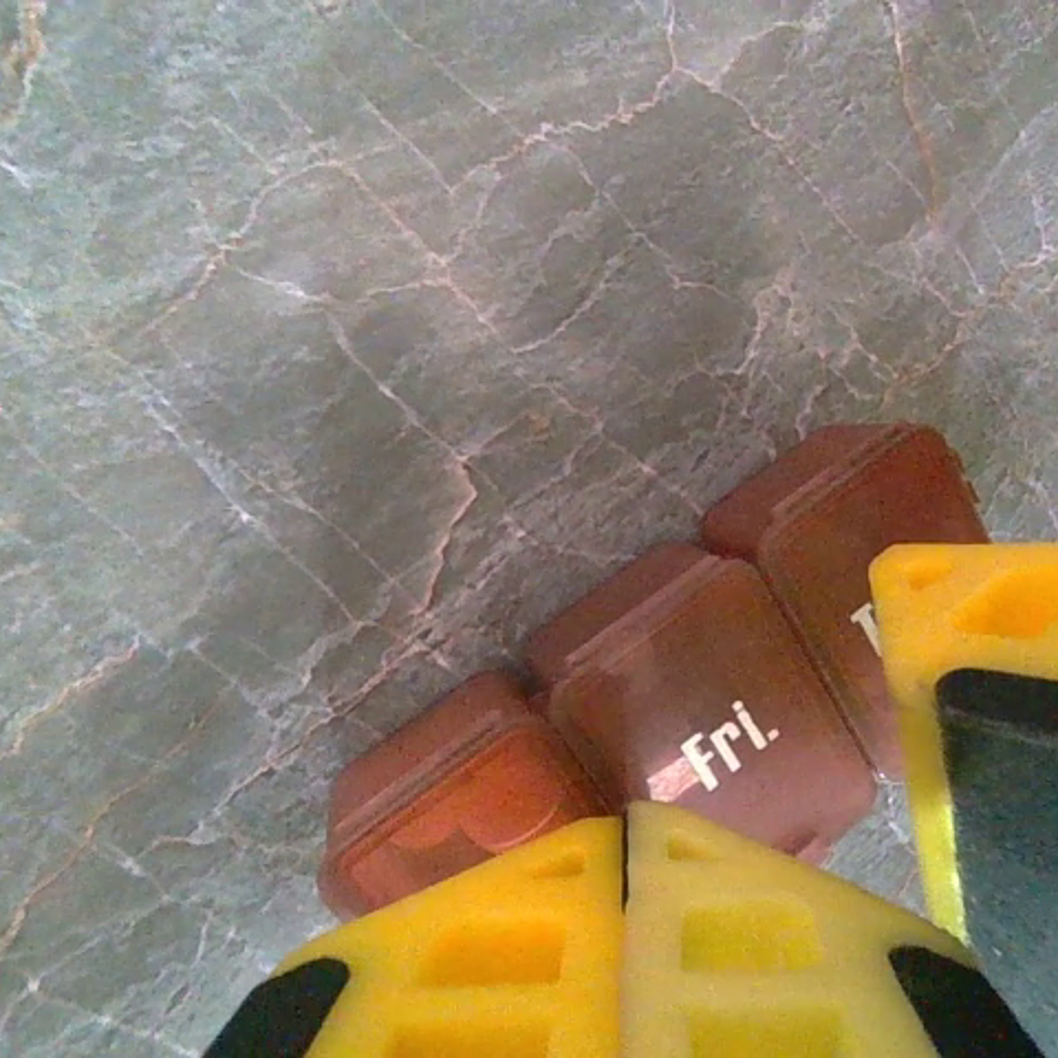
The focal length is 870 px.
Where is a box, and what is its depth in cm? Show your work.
Location: (477, 776)
Opposite edges: (328, 833), (556, 737)
Apparent span = sqrt((556 - 328)^2 + (833 - 737)^2) = 247 px
Physical span ≈ 2.6 cm
Depth = focal length * physical span / apparent span = 870 * 2.6 / 247 = 9.2 cm
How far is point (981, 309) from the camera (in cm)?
12.9
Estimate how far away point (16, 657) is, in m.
0.094
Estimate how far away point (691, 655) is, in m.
0.096
